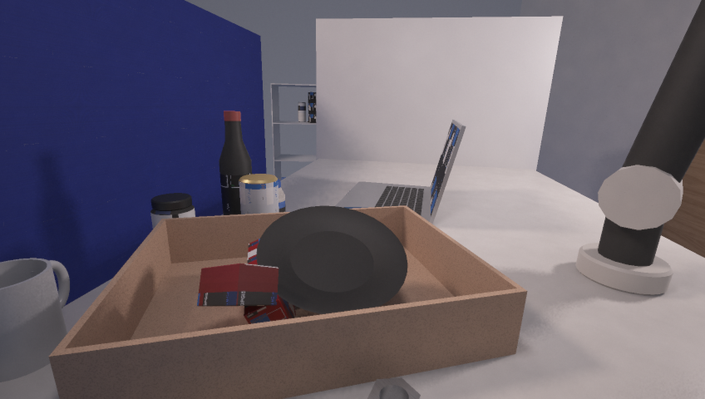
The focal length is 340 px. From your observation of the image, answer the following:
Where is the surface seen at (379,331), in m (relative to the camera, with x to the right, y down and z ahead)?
(0.024, 0.118, 0.305)

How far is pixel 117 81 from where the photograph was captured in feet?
2.601

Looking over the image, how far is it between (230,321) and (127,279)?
118 millimetres

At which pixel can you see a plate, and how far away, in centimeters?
(333, 259), 40.8 centimeters

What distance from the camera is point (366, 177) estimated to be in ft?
3.967

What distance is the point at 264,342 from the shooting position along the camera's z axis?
0.278 metres

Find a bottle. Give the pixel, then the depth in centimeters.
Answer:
(233, 164), 63.3 centimeters

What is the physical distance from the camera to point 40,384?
30.5 cm

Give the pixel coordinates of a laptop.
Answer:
[411, 193]

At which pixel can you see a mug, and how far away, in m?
(30,314), 0.310 m

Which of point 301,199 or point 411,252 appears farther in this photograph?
point 301,199

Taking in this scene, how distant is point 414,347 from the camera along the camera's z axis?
1.051ft

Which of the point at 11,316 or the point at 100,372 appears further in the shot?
the point at 11,316

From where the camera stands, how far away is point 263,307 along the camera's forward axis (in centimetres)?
33.2

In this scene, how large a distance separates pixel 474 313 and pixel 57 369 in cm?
33.8

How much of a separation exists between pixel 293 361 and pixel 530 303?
33.0cm

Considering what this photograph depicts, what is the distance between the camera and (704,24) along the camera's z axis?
40.5cm

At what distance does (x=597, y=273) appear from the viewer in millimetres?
506

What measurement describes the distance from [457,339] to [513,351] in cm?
7.4

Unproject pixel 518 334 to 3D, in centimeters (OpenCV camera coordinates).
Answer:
(17.2, 14.0, 35.2)
